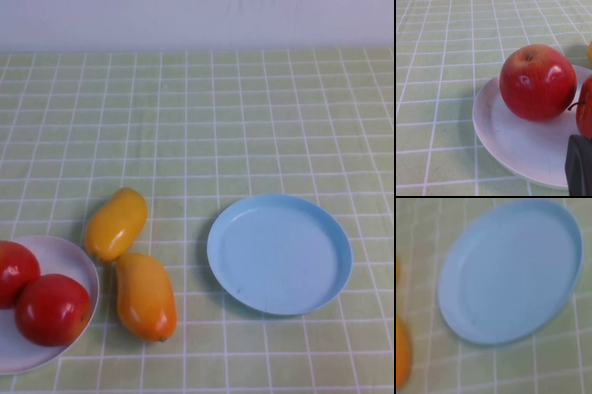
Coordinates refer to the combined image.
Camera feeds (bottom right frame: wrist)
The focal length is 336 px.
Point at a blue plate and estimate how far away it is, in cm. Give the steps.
Position in the image: (511, 270)
Edges: (452, 330), (570, 213)
Apparent size = √((570 - 452)² + (330 - 213)²) = 166 px
Physical size ≈ 19.5 cm
Distance = focal length × physical size / apparent size = 336 × 19.5 / 166 = 39.5 cm
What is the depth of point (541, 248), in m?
0.405
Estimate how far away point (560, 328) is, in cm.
35.8
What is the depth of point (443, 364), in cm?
41.7
